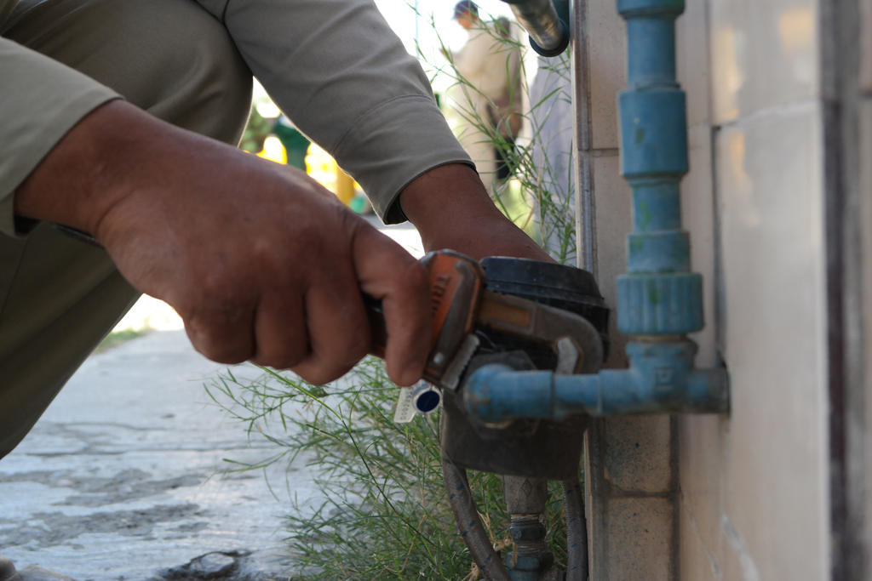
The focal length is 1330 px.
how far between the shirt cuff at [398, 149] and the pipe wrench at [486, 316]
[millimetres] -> Around 281 millimetres.
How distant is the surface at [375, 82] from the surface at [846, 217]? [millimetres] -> Around 635 millimetres.
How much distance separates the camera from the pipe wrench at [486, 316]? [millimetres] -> Around 870 millimetres.
